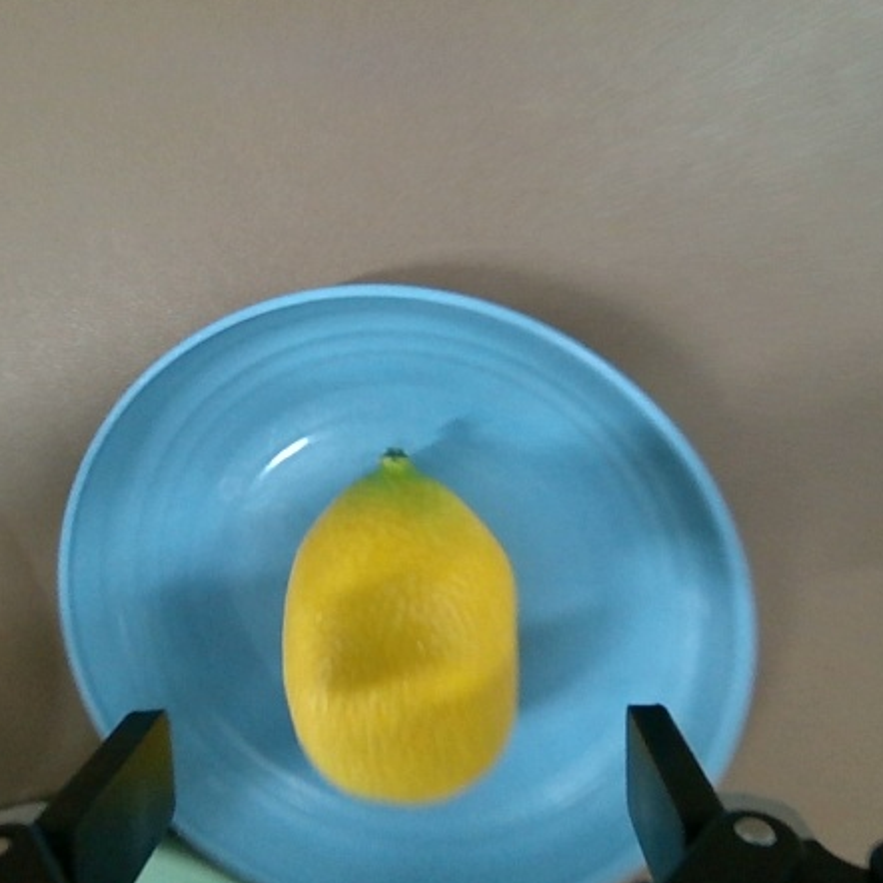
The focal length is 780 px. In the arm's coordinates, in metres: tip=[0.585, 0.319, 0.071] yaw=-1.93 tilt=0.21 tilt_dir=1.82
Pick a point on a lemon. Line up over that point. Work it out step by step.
Lemon: at (402, 636)
Spot straight below the gripper: (412, 689)
Gap right in the image ≈ -0.003 m
Gap up in the image ≈ 0.011 m
Image right, in the arm's axes = (cos(yaw), sin(yaw)) = (cos(-1.93), sin(-1.93)) = (-0.352, -0.936)
Image up, in the arm's axes = (-sin(yaw), cos(yaw)) = (0.936, -0.352)
Move = gap right * image right + gap up * image up = -0.003 * (-0.352, -0.936) + 0.011 * (0.936, -0.352) = (0.011, -0.001) m
New position = tip + move = (0.585, 0.319) + (0.011, -0.001) = (0.596, 0.318) m
Length of the move = sqrt(0.011^2 + (-0.001)^2) = 0.011 m
Lined up before the move (within 0.02 m)? 0.011 < 0.02, so yes
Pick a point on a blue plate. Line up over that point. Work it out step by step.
Blue plate: at (608, 474)
Spot straight below the gripper: (412, 689)
Gap right in the image ≈ 0.043 m
Gap up in the image ≈ 0.035 m
Image right, in the arm's axes = (cos(yaw), sin(yaw)) = (cos(-1.93), sin(-1.93)) = (-0.352, -0.936)
Image up, in the arm's axes = (-sin(yaw), cos(yaw)) = (0.936, -0.352)
Move = gap right * image right + gap up * image up = 0.043 * (-0.352, -0.936) + 0.035 * (0.936, -0.352) = (0.018, -0.053) m
New position = tip + move = (0.585, 0.319) + (0.018, -0.053) = (0.603, 0.266) m
Length of the move = sqrt(0.018^2 + (-0.053)^2) = 0.056 m
Lined up before the move (within 0.02 m)? 0.056 >= 0.02, so no
